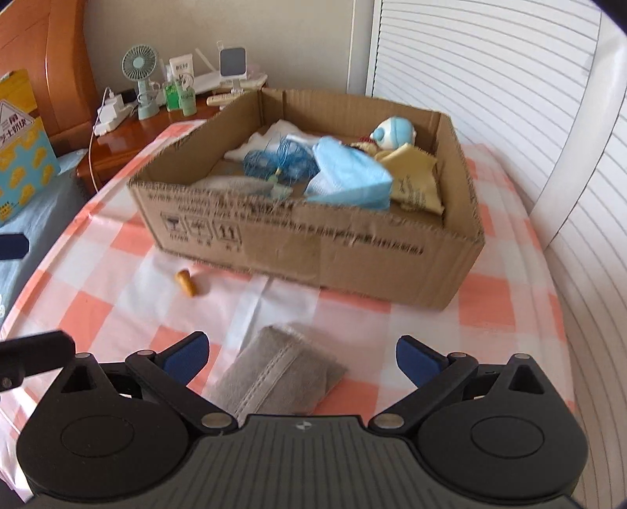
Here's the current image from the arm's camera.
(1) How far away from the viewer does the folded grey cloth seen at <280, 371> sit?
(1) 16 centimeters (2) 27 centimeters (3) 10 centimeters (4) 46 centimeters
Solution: 1
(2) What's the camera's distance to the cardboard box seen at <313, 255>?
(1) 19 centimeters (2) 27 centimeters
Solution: 1
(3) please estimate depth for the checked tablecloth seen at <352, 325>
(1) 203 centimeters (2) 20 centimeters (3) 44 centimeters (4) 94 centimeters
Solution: 2
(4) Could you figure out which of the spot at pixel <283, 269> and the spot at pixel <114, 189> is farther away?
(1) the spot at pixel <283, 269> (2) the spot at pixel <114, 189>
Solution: 2
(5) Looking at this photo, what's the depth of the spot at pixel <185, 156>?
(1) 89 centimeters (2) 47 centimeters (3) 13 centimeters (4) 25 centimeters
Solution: 4
